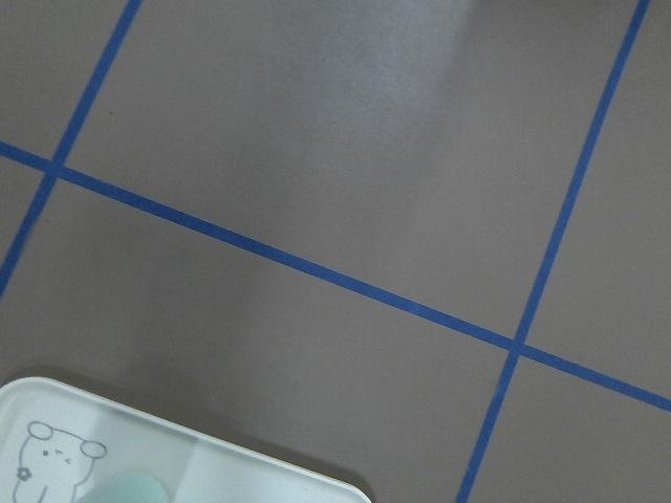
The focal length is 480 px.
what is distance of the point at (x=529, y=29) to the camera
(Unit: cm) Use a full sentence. Relative to the camera, the point at (x=529, y=29) sits at a depth of 43 cm.
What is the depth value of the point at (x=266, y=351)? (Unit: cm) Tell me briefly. The point at (x=266, y=351) is at a depth of 39 cm.
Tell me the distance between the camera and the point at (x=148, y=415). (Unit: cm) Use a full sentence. The distance from the camera to the point at (x=148, y=415) is 37 cm.
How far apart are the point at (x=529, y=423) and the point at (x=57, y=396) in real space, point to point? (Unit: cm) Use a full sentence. The vector from the point at (x=529, y=423) to the point at (x=57, y=396) has a length of 38 cm.
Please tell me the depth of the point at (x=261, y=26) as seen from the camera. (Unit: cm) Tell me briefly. The point at (x=261, y=26) is at a depth of 40 cm.
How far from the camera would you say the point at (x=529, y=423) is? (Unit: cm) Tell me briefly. The point at (x=529, y=423) is at a depth of 41 cm.
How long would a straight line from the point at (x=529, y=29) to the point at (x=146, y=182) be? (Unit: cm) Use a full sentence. The vector from the point at (x=529, y=29) to the point at (x=146, y=182) has a length of 35 cm.
